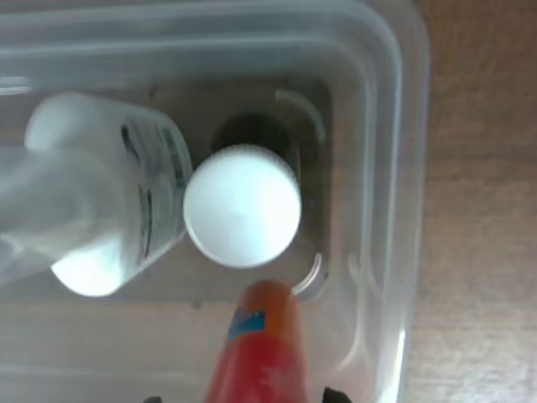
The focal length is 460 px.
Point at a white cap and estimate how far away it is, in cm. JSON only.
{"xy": [242, 199], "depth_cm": 11.6}
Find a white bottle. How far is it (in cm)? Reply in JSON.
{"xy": [125, 135], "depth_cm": 14.2}
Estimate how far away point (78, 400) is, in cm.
27.6
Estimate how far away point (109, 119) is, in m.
0.139
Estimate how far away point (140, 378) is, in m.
0.265
